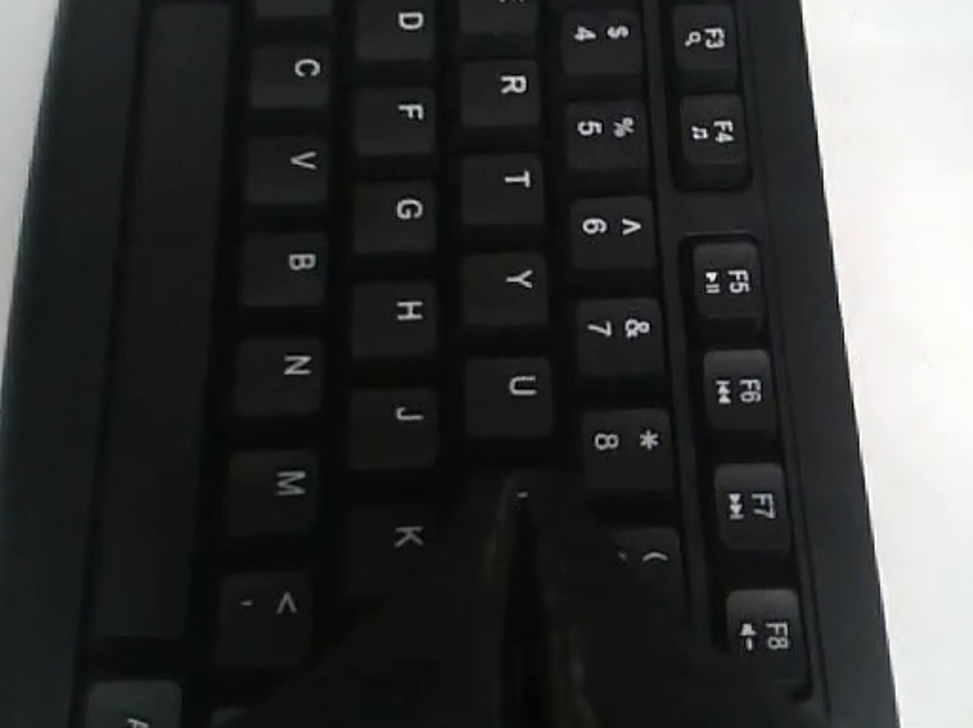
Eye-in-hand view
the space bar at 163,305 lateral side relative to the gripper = Left.
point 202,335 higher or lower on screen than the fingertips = Higher.
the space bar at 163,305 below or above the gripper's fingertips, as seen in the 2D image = Above.
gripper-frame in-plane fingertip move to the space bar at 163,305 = Left: 60 mm and up: 23 mm.
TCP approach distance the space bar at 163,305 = 51 mm.
